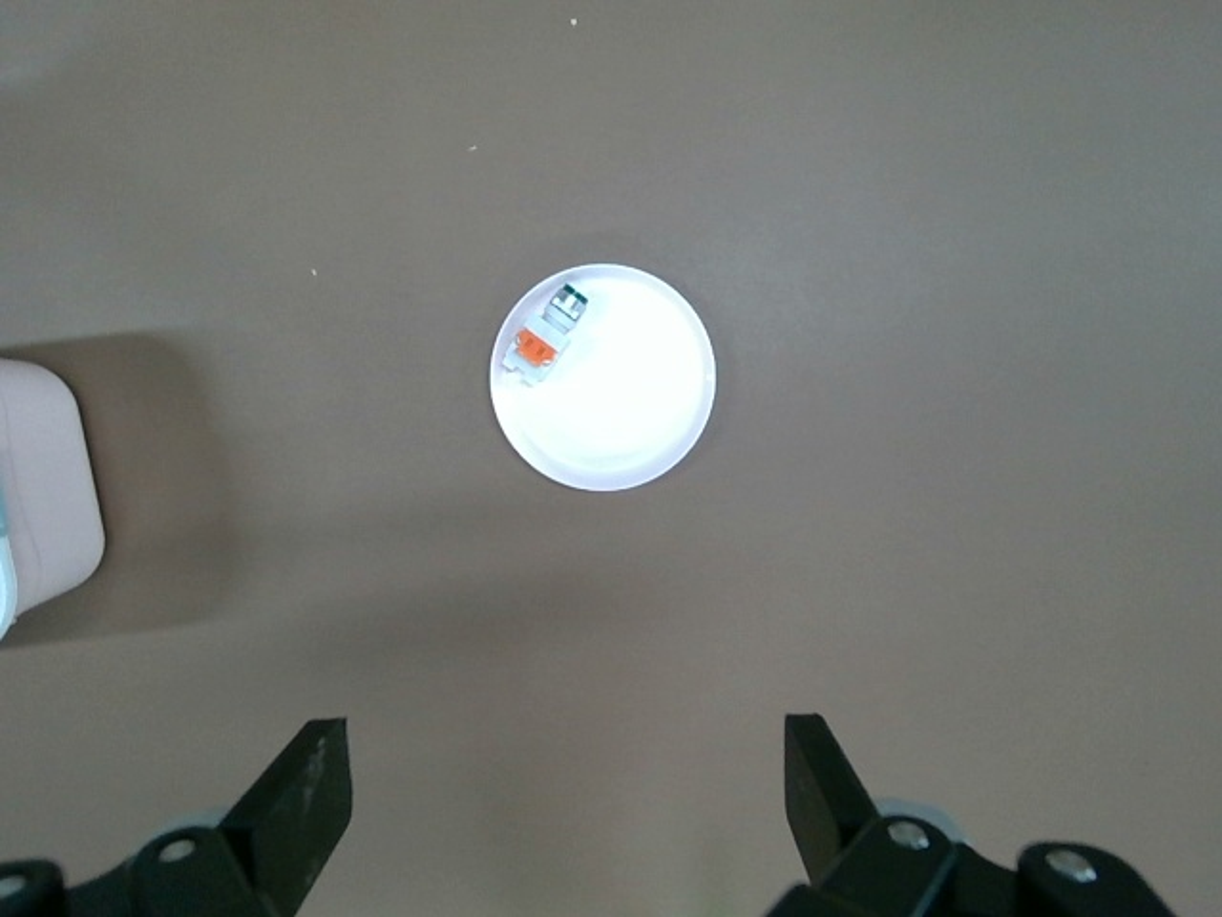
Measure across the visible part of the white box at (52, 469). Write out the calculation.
Actual span ≈ 18.2 cm
Opposite edges: (52, 373), (52, 597)
Span in pixels = 597 − 373 = 224 px
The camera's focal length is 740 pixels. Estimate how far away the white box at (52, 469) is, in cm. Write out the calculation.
Distance = focal length × actual span ÷ span in pixels = 740 × 18.2 ÷ 224 = 60.1 cm
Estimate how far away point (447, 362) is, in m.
0.622
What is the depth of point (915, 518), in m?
0.630
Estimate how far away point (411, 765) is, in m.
0.658
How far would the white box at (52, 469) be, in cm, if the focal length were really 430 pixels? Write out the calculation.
Distance = focal length × actual span ÷ span in pixels = 430 × 18.2 ÷ 224 = 34.9 cm
